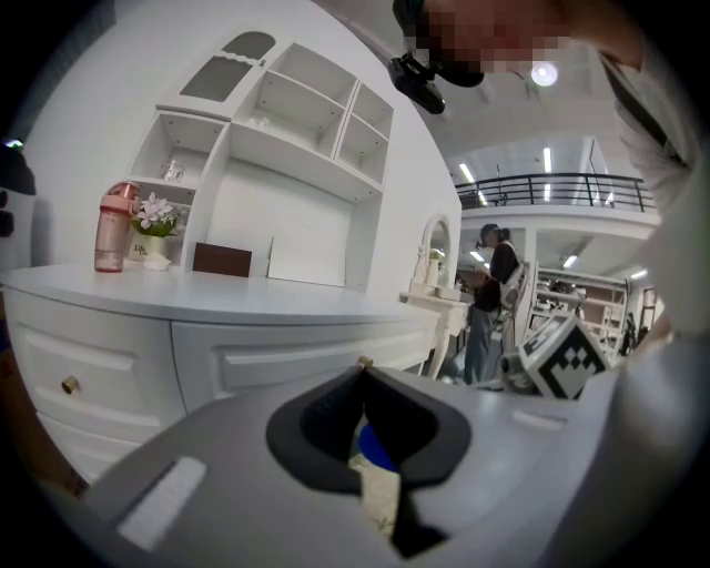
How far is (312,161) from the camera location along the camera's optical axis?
1.888 ft

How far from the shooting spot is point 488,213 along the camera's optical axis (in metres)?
3.080

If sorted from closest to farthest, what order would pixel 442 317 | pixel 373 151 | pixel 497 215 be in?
pixel 373 151 → pixel 442 317 → pixel 497 215

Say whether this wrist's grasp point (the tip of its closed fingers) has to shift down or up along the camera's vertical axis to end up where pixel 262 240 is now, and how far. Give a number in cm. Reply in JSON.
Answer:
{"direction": "up", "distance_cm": 24.8}

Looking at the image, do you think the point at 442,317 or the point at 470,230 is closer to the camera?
the point at 442,317

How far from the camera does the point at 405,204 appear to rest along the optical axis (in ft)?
3.988

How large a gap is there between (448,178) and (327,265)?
75.57 inches

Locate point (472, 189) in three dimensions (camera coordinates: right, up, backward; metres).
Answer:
(3.106, 2.588, -3.696)

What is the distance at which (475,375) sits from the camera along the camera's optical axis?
4.043 ft

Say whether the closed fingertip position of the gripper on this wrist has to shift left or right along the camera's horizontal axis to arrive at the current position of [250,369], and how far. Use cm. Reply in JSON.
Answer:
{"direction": "left", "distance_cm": 15.8}

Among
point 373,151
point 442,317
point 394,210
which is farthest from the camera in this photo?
point 394,210

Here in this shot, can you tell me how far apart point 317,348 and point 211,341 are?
0.154 meters

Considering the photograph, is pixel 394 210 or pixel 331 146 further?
pixel 394 210

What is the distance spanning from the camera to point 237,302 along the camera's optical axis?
0.218 metres

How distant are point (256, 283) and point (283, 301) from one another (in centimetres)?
22.9

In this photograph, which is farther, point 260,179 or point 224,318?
point 260,179

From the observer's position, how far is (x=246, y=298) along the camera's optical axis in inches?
9.86

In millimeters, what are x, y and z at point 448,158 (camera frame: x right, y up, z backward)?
(2791, 3891, -4077)

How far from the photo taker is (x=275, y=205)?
690 mm

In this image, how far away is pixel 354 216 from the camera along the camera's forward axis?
0.922 meters

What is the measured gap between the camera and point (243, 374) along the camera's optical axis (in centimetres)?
18.7

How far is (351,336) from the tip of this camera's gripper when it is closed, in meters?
0.191

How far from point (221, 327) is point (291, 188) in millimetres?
777

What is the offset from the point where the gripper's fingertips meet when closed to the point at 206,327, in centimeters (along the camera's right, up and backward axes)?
(-18.9, 0.0, -4.6)

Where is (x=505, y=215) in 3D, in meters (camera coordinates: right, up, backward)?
(3.228, 1.492, -2.821)

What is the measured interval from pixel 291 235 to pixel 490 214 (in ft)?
13.938

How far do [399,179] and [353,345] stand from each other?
4.194ft
